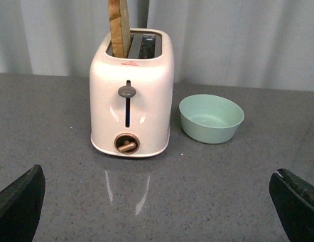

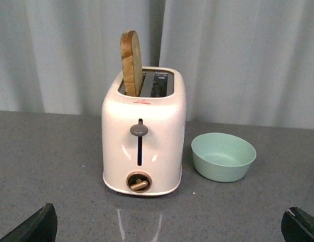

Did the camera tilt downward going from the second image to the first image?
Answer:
yes
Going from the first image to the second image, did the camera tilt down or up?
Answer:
up
